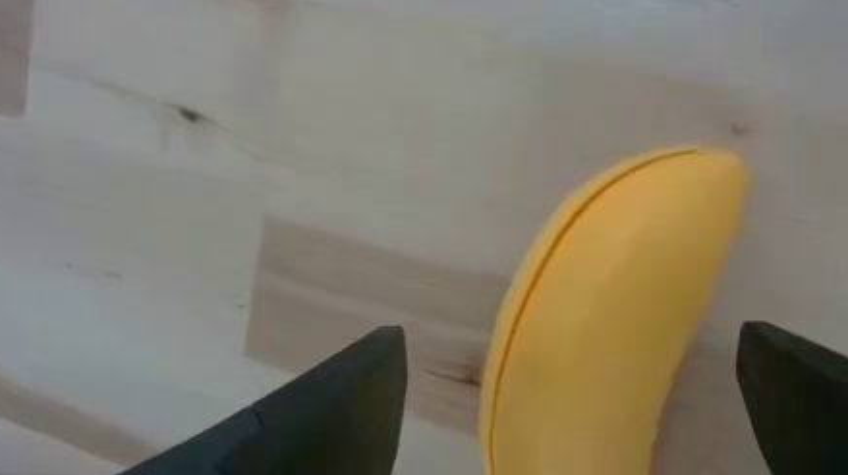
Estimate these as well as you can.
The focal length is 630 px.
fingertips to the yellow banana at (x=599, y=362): 0.7cm.
